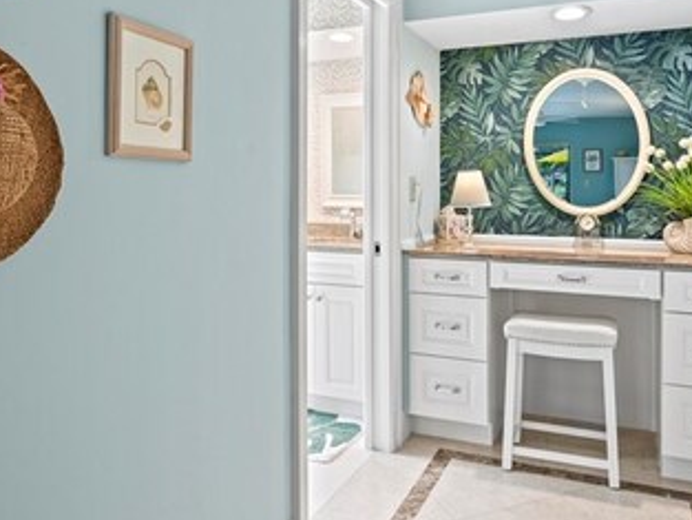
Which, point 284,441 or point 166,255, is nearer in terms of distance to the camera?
point 166,255

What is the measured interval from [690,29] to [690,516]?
2261 millimetres

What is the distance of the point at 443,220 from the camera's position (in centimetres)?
352

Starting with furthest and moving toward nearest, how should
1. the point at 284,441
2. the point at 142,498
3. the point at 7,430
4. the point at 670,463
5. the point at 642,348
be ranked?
1. the point at 642,348
2. the point at 670,463
3. the point at 284,441
4. the point at 142,498
5. the point at 7,430

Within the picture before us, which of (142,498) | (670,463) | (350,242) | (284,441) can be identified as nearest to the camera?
(142,498)

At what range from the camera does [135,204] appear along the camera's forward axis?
4.83 feet

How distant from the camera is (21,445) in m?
1.23

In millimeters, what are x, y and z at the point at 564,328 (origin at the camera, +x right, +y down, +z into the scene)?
(941, 289, 2708)

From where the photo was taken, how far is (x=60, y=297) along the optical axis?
50.9 inches

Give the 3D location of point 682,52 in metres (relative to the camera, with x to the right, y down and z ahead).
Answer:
(1.69, -1.05, 3.09)

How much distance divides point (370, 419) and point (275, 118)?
167 cm

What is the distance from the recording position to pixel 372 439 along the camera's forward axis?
3103 millimetres

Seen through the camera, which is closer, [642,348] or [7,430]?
[7,430]

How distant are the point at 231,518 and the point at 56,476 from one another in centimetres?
68

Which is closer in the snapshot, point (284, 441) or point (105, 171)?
point (105, 171)

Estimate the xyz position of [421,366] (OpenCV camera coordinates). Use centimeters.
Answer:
(37, 51, 313)

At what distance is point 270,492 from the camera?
2.07m

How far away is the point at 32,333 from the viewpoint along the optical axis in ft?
4.06

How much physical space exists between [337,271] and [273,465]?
58.2 inches

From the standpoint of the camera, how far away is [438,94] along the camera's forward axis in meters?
3.63

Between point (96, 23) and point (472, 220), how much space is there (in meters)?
2.60

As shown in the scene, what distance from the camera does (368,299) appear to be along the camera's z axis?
3059mm

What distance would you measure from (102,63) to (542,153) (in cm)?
260
